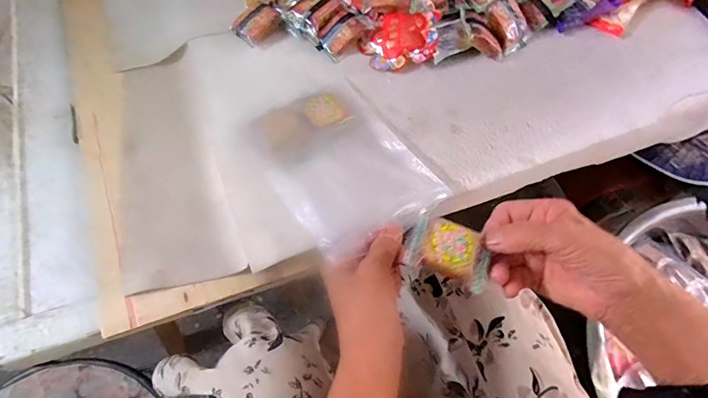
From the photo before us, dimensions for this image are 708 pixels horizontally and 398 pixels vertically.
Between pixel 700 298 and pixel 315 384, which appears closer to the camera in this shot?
pixel 315 384

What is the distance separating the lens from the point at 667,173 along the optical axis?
517mm

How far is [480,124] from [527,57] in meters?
0.121

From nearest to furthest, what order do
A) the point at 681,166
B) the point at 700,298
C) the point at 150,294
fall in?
the point at 150,294
the point at 681,166
the point at 700,298

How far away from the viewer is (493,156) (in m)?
0.403

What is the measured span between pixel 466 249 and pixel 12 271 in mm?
419

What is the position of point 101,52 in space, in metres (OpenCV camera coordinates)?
(-0.315, -0.183, 0.498)

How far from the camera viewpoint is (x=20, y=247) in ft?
1.297

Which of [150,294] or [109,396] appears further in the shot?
[109,396]

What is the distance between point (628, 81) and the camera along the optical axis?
0.450 meters

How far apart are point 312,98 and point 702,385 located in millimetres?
394

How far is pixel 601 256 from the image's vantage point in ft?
0.892

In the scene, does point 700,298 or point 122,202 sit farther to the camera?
point 700,298

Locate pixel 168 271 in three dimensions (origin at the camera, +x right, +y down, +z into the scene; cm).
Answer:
(-18.2, 7.1, 39.2)

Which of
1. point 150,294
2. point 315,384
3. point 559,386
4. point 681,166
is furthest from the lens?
point 681,166

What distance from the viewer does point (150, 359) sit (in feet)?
2.568

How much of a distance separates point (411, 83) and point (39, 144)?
0.419 meters

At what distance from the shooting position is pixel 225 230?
0.388 metres

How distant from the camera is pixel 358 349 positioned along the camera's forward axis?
0.288 m

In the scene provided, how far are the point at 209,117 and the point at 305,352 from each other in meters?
0.270

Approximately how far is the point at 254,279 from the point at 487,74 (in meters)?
0.340

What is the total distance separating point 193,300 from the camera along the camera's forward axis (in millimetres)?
383

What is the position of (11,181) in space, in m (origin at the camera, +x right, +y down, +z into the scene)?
(-0.359, -0.018, 0.418)
